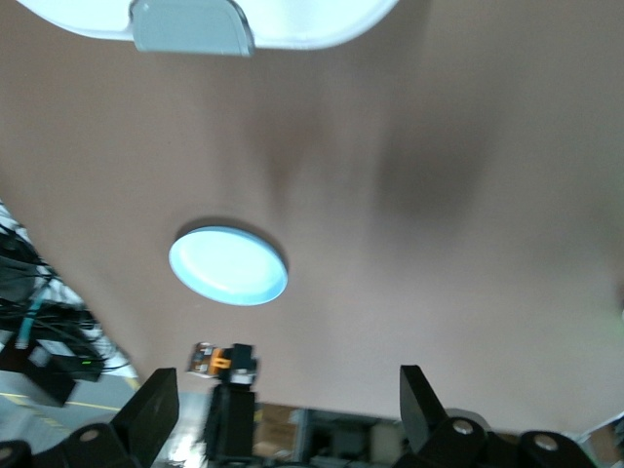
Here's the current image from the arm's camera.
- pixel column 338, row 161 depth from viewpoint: 44 cm
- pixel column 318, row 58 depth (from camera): 36 cm
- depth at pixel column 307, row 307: 67 cm
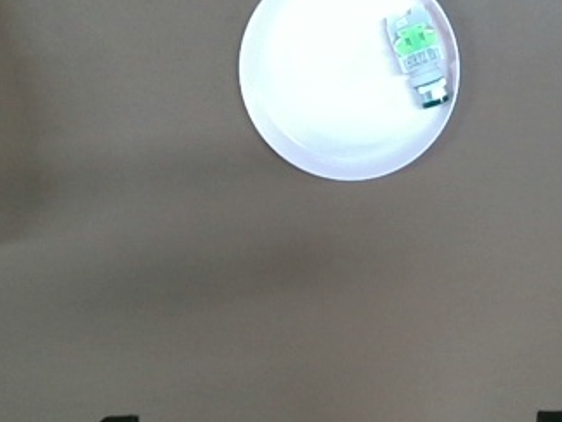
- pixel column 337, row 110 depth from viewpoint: 58 cm
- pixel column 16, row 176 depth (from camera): 64 cm
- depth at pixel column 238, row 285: 63 cm
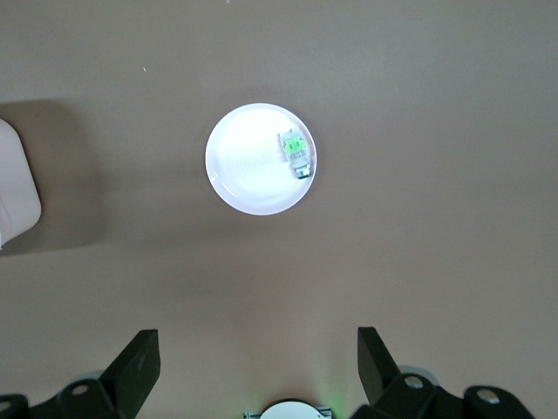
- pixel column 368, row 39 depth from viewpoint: 53 cm
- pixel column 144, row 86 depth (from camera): 54 cm
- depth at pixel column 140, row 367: 13 cm
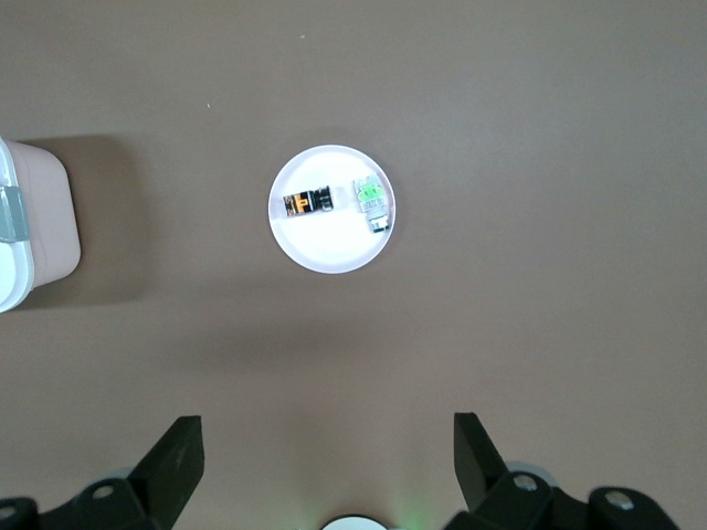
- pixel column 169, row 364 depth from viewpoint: 68 cm
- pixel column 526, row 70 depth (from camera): 59 cm
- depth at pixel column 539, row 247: 63 cm
